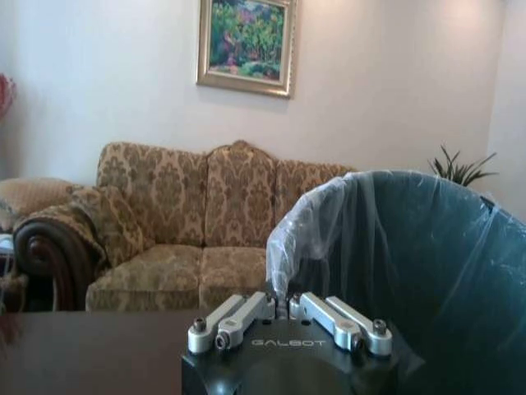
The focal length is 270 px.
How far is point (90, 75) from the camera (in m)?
2.073
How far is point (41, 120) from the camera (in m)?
2.029
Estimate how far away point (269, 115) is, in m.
2.383
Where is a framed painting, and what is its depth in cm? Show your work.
Pixel: (245, 34)
Edge pixels: (199, 44), (294, 49)
Span in the image = √((294 - 199)² + (49 - 44)²) = 95 px
Real span ≈ 80.0 cm
Distance from the camera = focal length × real span / span in the image = 270 × 80.0 / 95 = 227.4 cm
